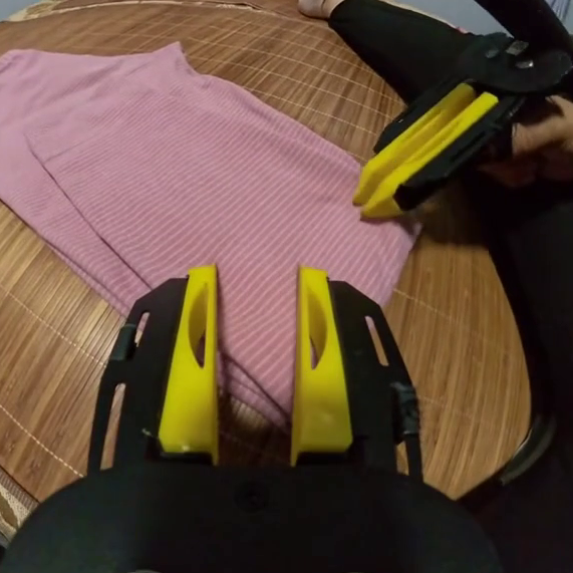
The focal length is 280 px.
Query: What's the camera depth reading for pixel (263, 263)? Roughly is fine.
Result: Around 0.19 meters.
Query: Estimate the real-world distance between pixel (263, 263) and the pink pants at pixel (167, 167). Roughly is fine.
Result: I'd say 0.12 meters.
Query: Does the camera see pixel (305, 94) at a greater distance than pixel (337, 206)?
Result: Yes
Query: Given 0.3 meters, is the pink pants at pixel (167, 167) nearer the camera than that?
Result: Yes
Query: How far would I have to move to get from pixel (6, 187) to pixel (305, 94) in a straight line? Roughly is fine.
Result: 0.36 meters or so.
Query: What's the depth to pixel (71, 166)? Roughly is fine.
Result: Approximately 0.19 meters.
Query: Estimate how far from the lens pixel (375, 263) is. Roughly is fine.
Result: Close to 0.21 meters.
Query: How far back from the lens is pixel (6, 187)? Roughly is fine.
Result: Maybe 0.17 meters.
